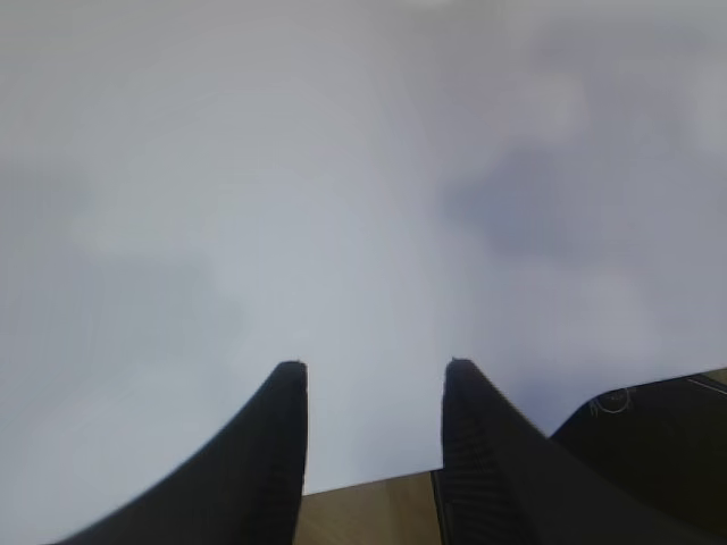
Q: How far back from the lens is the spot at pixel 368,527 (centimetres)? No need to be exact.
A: 92
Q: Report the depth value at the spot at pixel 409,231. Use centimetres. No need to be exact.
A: 34
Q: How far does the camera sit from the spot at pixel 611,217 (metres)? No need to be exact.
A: 0.34
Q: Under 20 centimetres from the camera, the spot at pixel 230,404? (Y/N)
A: N
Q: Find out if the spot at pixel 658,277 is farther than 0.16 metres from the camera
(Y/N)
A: Y
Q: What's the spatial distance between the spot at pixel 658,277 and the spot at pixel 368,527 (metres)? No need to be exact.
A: 0.75
